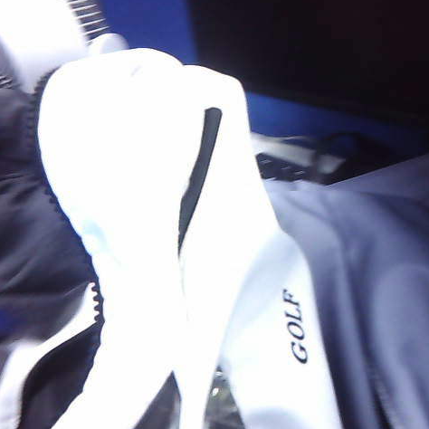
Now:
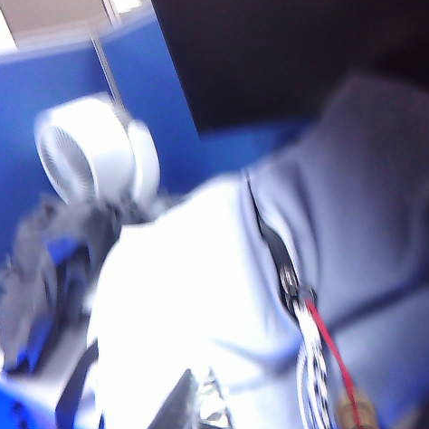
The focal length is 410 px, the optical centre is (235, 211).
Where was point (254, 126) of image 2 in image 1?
[291, 101]
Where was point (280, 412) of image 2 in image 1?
out of view
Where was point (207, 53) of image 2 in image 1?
out of view
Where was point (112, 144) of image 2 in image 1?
[66, 62]
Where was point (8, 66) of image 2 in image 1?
out of view
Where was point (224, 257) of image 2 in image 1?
out of view
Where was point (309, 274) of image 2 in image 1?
out of view
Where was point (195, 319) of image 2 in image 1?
out of view
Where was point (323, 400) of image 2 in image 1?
out of view
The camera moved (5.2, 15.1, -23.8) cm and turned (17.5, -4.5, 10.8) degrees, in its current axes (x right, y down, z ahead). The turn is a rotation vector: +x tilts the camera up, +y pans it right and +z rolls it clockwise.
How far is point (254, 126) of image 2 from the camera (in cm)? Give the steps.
In image 1: (291, 101)
Lens distortion: small
Corrected for the turn = (291, 101) rotated by (-17.5, 4.5, -10.8) degrees = (312, 216)
Parallax in y = 216 - 126 = 90 px
Pixels from centre = 216 - 211 = 5 px
Depth = (focal length * move down - pixels from centre * move ahead) / parallax = (410 * 15.1 - 5 * (-23.8)) / 90 = (6191 - (-119)) / 90 = 6310 / 90 = 70.1 cm
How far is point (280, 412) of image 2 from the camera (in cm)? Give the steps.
In image 1: out of view, so can't triangulate
Depth by eye: about 27.9 cm
